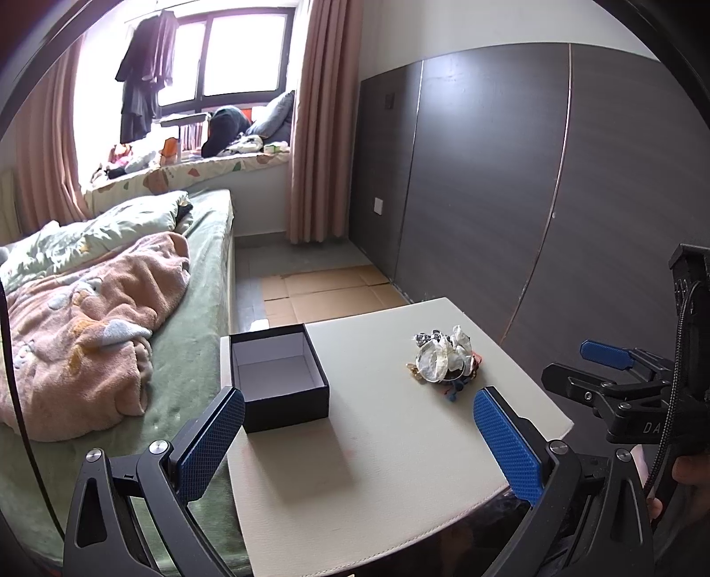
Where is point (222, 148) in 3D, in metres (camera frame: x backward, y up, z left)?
(-1.484, 1.112, 0.937)

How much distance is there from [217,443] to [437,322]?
17.57 inches

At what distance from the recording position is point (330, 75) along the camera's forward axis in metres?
1.153

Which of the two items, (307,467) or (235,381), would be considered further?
(235,381)

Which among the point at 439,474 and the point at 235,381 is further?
the point at 235,381

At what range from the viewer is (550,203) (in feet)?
1.847

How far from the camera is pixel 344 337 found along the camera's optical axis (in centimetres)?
43.3

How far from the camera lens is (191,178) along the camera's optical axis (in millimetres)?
1325

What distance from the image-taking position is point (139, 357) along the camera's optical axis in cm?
29.4

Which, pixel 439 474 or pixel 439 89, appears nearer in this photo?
pixel 439 474

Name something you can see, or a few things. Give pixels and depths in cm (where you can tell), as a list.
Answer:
- green bed (187, 346): 37.4 cm
- cream table (377, 453): 27.2 cm
- dark panelled wall (510, 199): 68.7 cm
- pink blanket (84, 320)
- open black box (279, 377): 34.7 cm

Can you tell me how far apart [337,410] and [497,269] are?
72.3cm

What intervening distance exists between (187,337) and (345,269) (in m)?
1.249

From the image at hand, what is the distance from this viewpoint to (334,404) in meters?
0.326

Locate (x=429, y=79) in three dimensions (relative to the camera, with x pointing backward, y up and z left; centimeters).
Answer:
(-82.9, 98.2, -30.7)

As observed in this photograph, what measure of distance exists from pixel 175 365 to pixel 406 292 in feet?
3.794

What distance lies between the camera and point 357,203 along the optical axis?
5.647 ft

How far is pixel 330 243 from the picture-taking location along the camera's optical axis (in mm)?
1891
